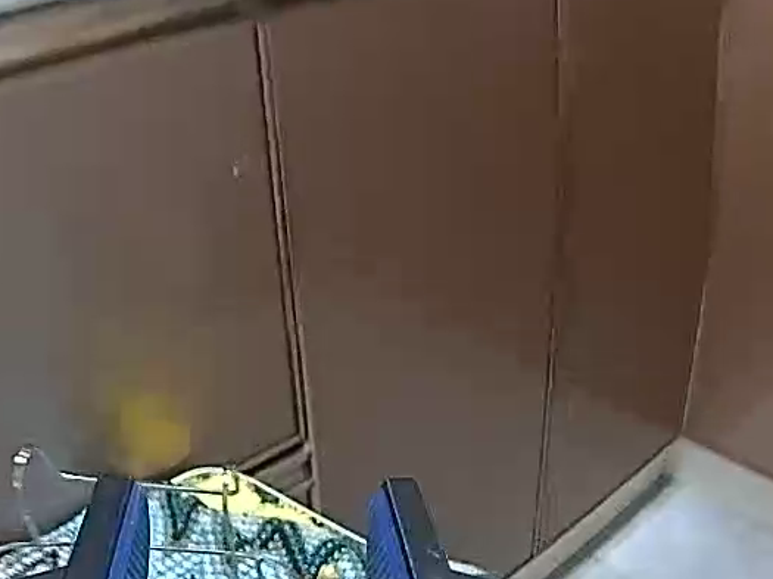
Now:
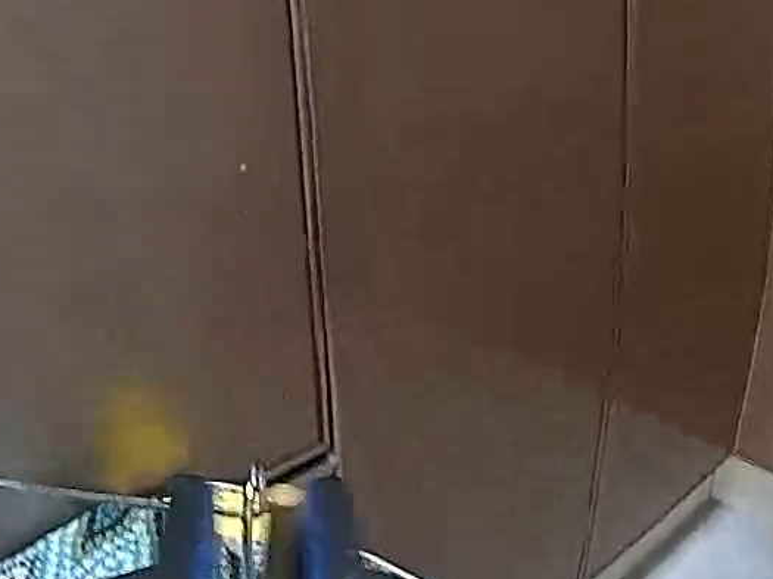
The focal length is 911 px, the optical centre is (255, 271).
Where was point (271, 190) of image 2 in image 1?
[253, 242]
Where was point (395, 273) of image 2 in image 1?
[356, 299]
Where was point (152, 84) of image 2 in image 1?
[158, 170]
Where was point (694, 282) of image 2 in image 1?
[633, 288]
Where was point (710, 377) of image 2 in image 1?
[655, 370]
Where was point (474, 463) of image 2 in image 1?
[432, 450]
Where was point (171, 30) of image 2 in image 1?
[172, 127]
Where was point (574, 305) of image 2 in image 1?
[517, 315]
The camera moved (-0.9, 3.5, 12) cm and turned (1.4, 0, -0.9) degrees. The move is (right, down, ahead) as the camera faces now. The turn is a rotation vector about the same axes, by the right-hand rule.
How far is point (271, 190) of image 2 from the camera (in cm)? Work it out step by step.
Match in image 1: (253, 242)
Lens distortion: small
Corrected for the turn = (253, 242) rotated by (-1.4, 0, 0.9) degrees = (253, 264)
Parallax in y = 264 - 190 = 74 px
Pixels from centre = 264 - 271 = -7 px
Depth = (focal length × move down - pixels from centre × move ahead) / parallax = (911 × 3.5 - (-7) × 12) / 74 = (3188.5 - (-84)) / 74 = 3272.5 / 74 = 44.2 cm
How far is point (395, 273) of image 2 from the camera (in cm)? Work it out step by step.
Match in image 1: (356, 299)
Lens distortion: small
Corrected for the turn = (356, 299) rotated by (-1.4, 0, 0.9) degrees = (355, 323)
Parallax in y = 323 - 273 = 50 px
Pixels from centre = 323 - 271 = 52 px
Depth = (focal length × move down - pixels from centre × move ahead) / parallax = (911 × 3.5 - 52 × 12) / 50 = (3188.5 - 624) / 50 = 2564.5 / 50 = 51.3 cm
